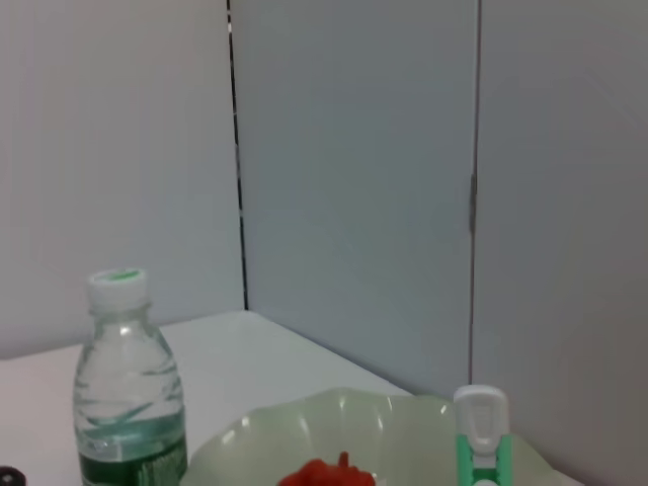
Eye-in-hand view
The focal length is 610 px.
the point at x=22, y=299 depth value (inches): 28.0
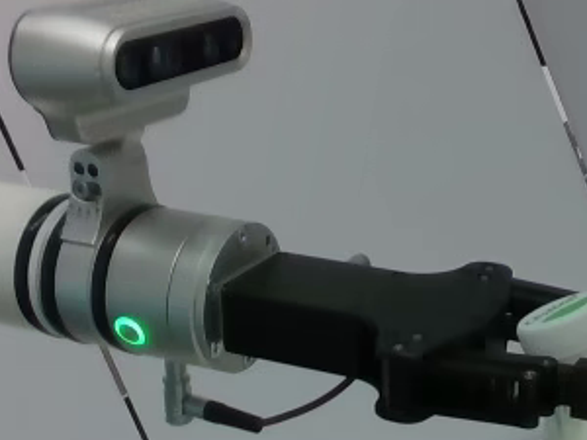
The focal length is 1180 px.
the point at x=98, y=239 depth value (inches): 17.3
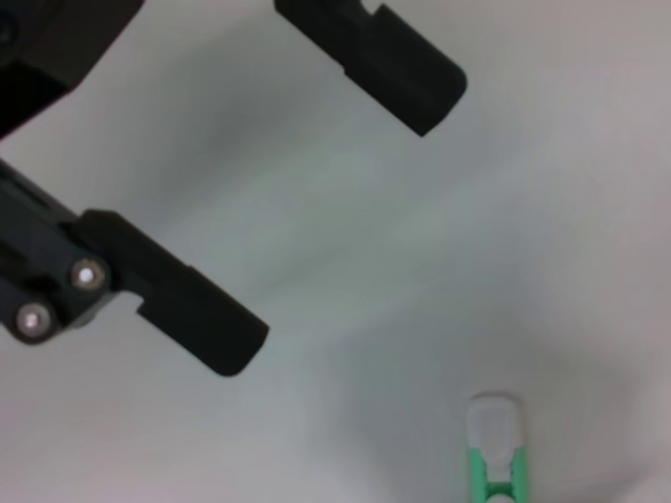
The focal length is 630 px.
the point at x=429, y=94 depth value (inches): 4.3
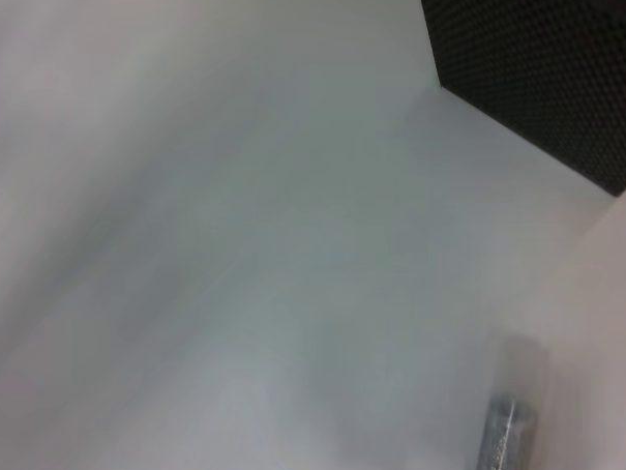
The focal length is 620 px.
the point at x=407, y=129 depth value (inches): 8.8
